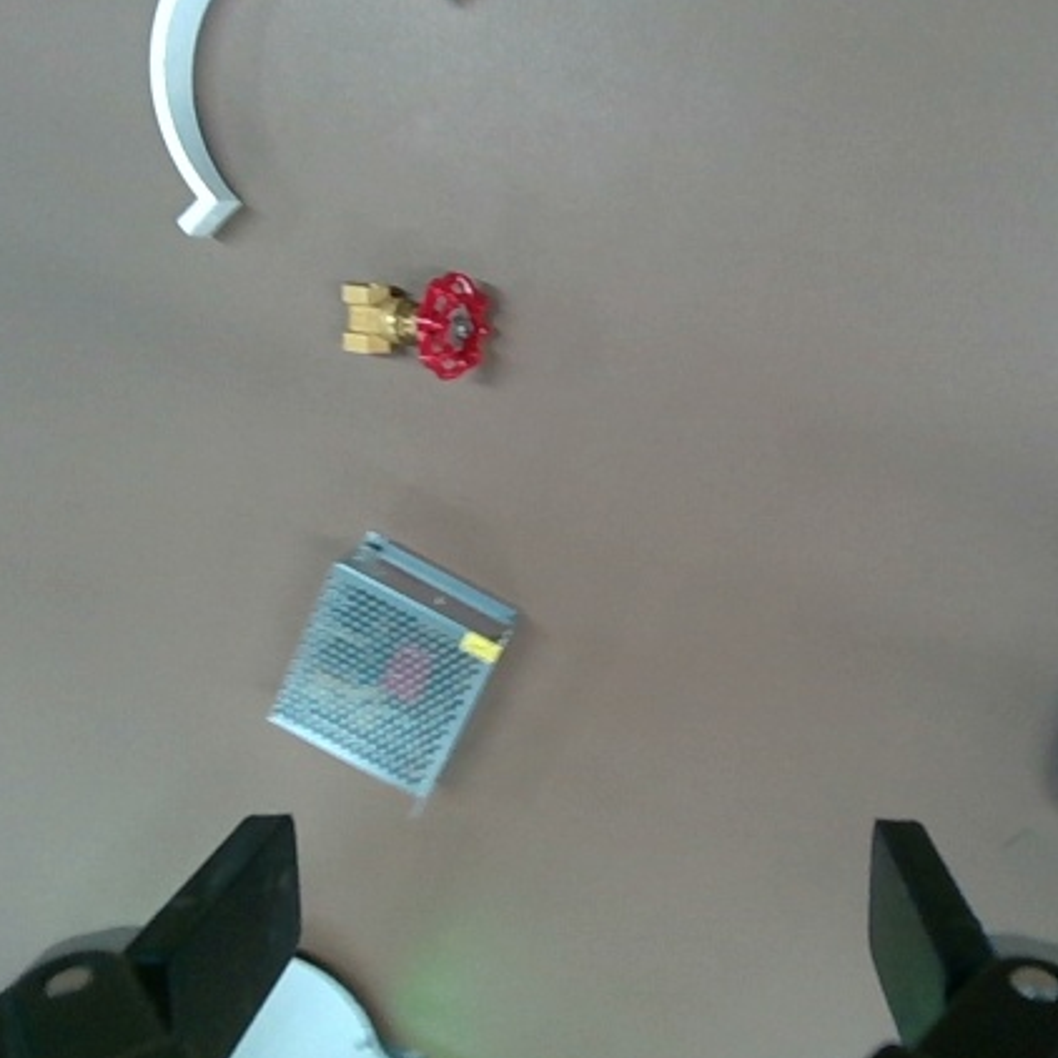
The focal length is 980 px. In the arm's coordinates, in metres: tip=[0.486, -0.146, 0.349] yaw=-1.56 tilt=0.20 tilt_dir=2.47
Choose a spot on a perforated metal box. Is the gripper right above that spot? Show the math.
Perforated metal box: pixel (399, 650)
Where the gripper would land: (711, 458)
Error right in the image ~ -0.165 m
Error up in the image ~ -0.098 m
Image right, in the arm's axes = (cos(yaw), sin(yaw)) = (cos(-1.56), sin(-1.56)) = (0.011, -1.000)
Image up, in the arm's axes = (-sin(yaw), cos(yaw)) = (1.000, 0.011)
Move = error right * image right + error up * image up = -0.165 * (0.011, -1.000) + (-0.098) * (1.000, 0.011) = (-0.100, 0.164) m
Goal = tip + move = (0.486, -0.146) + (-0.100, 0.164) = (0.386, 0.018) m
Distance to move = sqrt((-0.100)**2 + 0.164**2) = 0.192 m
Lined up (within 0.02 m)? 0.192 >= 0.02, so no
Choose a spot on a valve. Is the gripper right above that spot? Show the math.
Valve: pixel (445, 329)
Where the gripper would land: (711, 458)
Error right in the image ~ -0.124 m
Error up in the image ~ 0.071 m
Image right, in the arm's axes = (cos(yaw), sin(yaw)) = (cos(-1.56), sin(-1.56)) = (0.011, -1.000)
Image up, in the arm's axes = (-sin(yaw), cos(yaw)) = (1.000, 0.011)
Move = error right * image right + error up * image up = -0.124 * (0.011, -1.000) + 0.071 * (1.000, 0.011) = (0.070, 0.125) m
Goal = tip + move = (0.486, -0.146) + (0.070, 0.125) = (0.556, -0.021) m
Distance to move = sqrt(0.070**2 + 0.125**2) = 0.143 m
Lined up (within 0.02 m)? 0.143 >= 0.02, so no
